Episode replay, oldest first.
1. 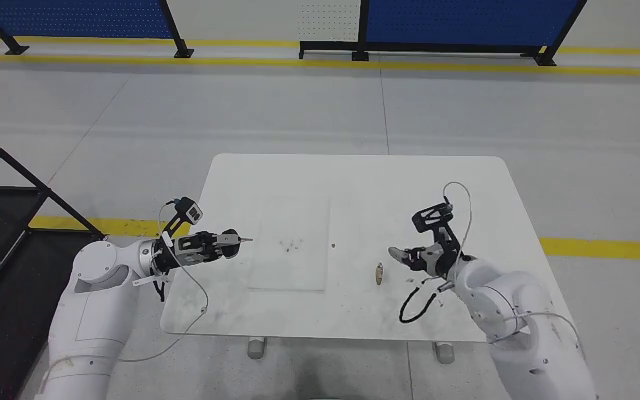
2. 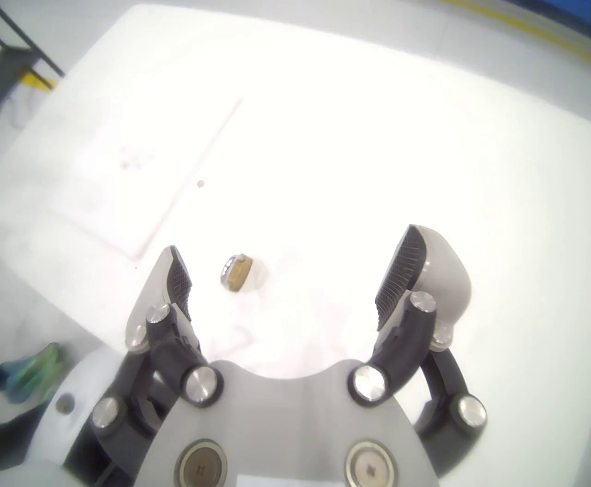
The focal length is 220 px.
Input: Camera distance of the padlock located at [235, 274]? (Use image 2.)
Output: 9.5in
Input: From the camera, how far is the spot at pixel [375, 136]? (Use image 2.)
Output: 12.6in
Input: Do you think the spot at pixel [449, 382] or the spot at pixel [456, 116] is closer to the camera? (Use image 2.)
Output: The spot at pixel [449, 382]
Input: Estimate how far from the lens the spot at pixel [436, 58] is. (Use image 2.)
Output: 44.4in
